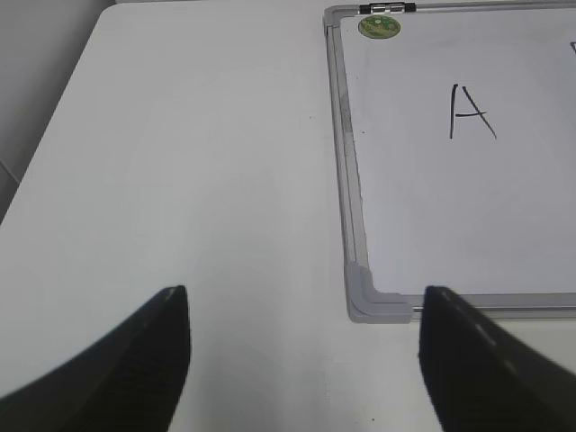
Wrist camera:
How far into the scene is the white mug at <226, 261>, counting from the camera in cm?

I can't tell, because I don't see any white mug.

Locate the white table with one point.

<180, 180>

I need to know if point <213, 22> is closer than 40 cm to the camera. Return a boolean.

False

From where this photo was taken, how far away is point <95, 184> in cm?

45.2 cm

